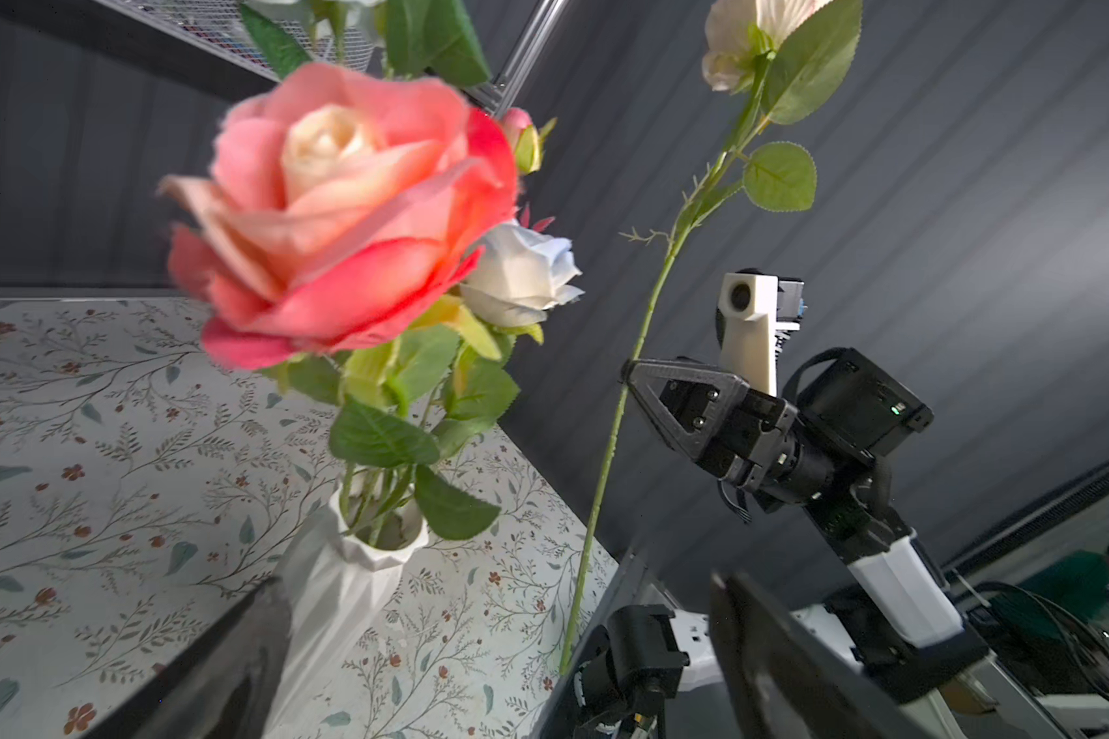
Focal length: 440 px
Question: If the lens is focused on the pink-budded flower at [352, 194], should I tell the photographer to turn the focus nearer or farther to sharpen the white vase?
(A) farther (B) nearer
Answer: (A)

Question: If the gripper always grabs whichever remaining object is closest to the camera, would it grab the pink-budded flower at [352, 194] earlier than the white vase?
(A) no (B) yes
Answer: (B)

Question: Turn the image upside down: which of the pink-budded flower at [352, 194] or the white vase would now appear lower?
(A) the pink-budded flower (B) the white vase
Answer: (A)

